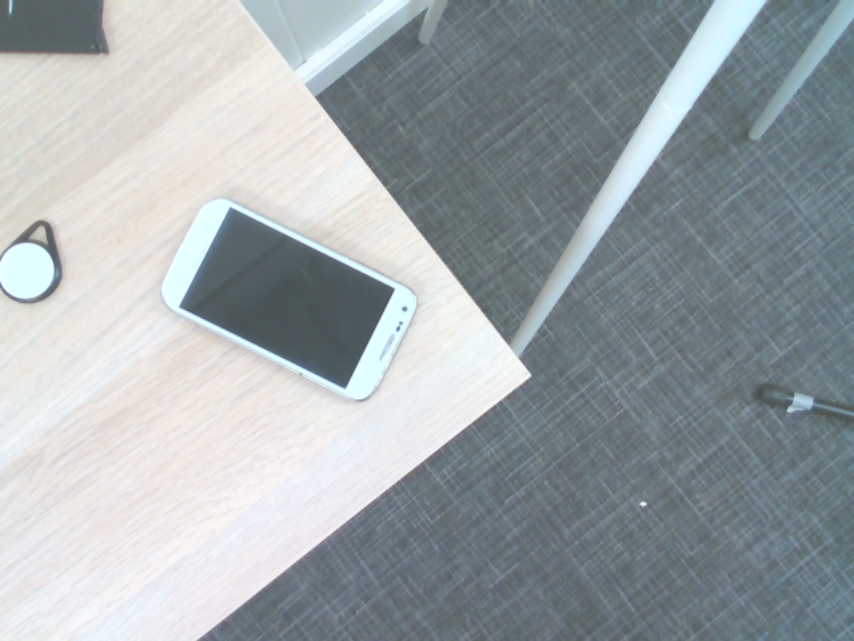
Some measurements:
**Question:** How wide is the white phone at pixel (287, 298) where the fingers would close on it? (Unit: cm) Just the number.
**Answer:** 6.7

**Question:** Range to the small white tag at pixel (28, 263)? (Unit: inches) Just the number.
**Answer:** 17.3

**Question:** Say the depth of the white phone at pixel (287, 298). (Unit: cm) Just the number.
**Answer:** 43.4

